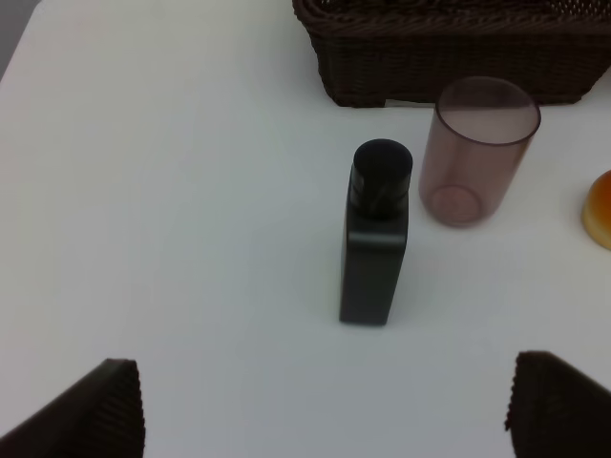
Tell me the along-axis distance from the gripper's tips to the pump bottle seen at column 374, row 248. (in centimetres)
18.4
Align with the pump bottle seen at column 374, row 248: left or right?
right
